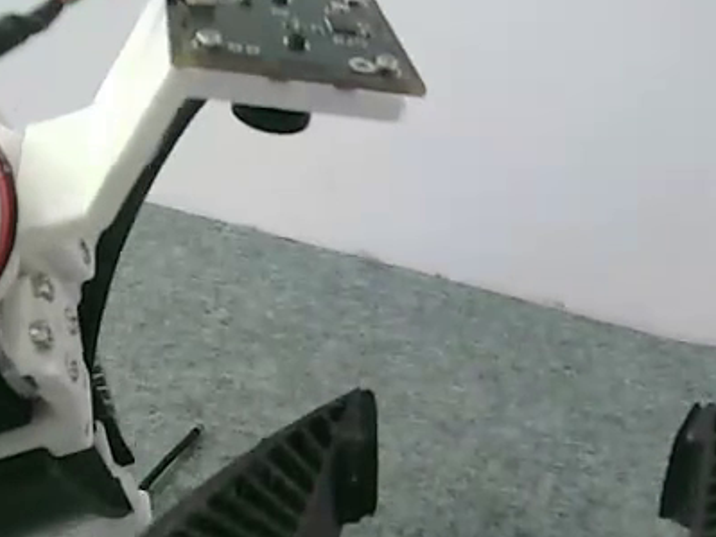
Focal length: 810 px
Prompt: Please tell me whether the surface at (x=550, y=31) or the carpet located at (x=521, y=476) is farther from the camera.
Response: the surface at (x=550, y=31)

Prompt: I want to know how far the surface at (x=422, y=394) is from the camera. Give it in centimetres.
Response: 40.1 centimetres

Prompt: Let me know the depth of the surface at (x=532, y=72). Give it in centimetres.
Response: 43.8 centimetres

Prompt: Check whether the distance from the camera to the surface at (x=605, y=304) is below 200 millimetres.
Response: no

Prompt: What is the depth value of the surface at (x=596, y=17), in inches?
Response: 16.3 inches

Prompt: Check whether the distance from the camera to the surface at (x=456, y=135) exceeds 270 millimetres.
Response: yes

